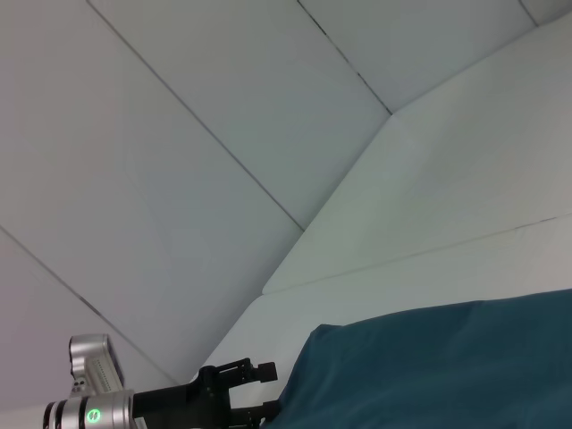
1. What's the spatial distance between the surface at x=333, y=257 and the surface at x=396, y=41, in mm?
576 mm
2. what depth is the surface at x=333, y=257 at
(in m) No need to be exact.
0.88 m
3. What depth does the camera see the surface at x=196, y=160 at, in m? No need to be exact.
1.07 m
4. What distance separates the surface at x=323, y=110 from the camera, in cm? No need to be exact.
124 cm
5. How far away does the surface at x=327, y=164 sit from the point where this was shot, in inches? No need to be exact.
48 in
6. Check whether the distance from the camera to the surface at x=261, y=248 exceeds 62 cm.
yes
